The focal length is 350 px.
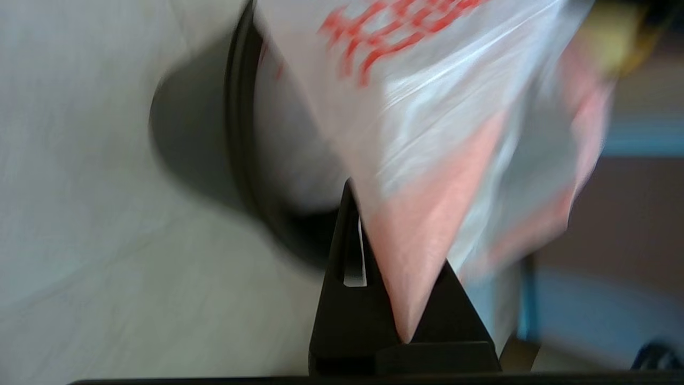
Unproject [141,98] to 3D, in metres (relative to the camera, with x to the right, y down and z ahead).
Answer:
(-0.216, -0.108, 0.379)

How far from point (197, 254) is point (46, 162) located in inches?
7.06

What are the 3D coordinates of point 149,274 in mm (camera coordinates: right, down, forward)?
(-219, 89, 401)

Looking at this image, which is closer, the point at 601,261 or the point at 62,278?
the point at 62,278

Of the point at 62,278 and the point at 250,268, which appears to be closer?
the point at 62,278

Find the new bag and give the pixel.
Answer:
[444,122]

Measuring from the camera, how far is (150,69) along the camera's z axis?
38.3cm

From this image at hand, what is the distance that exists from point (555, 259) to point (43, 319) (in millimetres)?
1190

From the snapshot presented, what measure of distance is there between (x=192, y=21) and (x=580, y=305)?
4.006ft

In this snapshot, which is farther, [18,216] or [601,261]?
[601,261]

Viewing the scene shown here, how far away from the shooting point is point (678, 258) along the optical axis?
0.831 meters

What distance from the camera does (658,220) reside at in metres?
0.835

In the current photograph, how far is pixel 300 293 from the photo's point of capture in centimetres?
55.9

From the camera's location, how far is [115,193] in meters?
0.371

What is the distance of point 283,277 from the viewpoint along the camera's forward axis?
0.533 metres

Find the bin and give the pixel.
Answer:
(241,145)

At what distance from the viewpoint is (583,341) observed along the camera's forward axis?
1.065 m

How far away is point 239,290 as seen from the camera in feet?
1.583

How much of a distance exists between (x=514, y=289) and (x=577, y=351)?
10.35 inches
